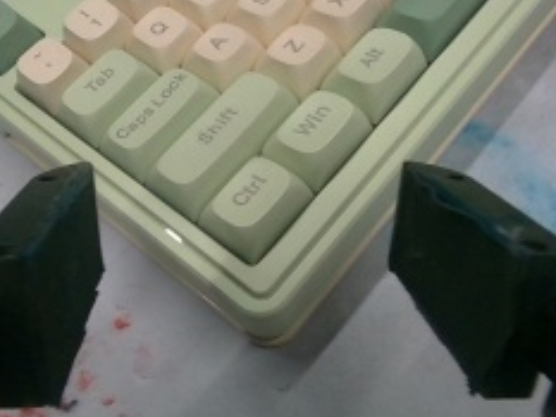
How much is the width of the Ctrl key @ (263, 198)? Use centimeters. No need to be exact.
2 cm
